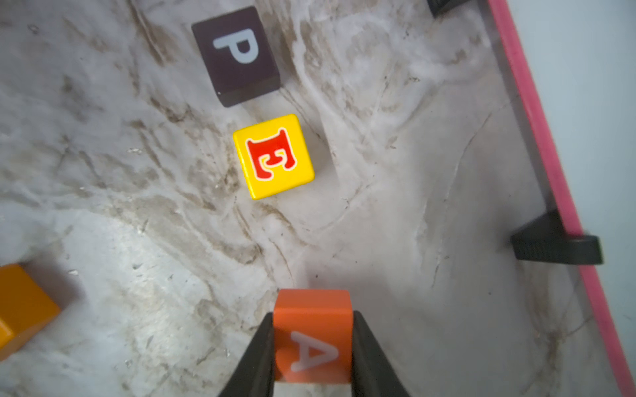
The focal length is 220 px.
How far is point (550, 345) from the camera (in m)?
0.14
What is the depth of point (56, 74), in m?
0.10
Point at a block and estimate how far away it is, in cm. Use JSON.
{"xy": [230, 37], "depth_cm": 9.7}
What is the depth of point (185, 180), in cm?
10.8
